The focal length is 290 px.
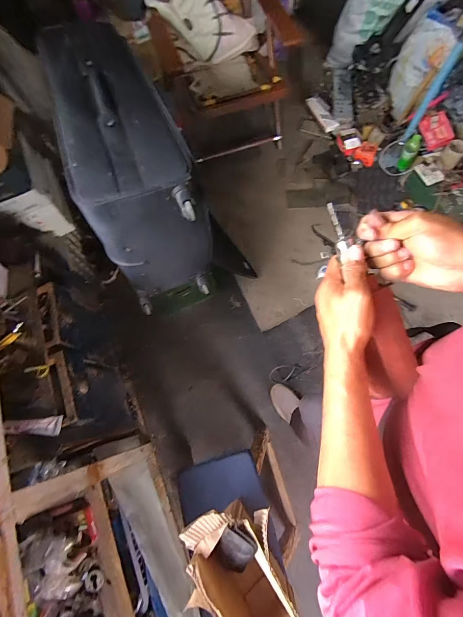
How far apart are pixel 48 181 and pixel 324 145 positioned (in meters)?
1.288

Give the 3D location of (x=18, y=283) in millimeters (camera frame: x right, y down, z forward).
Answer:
(-555, -66, 766)

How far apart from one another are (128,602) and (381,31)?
222.8 cm

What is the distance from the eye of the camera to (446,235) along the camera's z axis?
29.2cm

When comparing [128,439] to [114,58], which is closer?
[114,58]

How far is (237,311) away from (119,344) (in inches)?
20.48

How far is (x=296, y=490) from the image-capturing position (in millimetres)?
1060

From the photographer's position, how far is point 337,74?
56.56 inches

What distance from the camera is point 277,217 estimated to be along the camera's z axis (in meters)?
1.474

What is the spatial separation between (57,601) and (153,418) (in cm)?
56.9

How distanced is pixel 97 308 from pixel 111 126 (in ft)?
2.380

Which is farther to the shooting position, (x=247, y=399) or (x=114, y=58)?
(x=247, y=399)

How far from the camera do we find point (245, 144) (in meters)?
1.524

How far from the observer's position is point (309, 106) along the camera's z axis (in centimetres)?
153.6

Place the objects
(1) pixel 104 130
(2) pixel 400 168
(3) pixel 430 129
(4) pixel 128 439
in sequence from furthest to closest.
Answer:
(2) pixel 400 168
(3) pixel 430 129
(4) pixel 128 439
(1) pixel 104 130

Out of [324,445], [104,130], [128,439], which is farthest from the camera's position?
[128,439]

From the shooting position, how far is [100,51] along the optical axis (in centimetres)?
70.3

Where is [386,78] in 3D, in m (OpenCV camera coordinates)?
(0.712, -1.056, 1.347)

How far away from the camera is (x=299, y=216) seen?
147.1 centimetres

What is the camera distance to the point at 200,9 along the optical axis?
3.805ft

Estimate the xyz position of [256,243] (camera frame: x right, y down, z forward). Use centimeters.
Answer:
(12.0, -31.3, 142.4)

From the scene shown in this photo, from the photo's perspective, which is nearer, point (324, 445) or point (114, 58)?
point (324, 445)

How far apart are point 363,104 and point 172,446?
5.830 feet
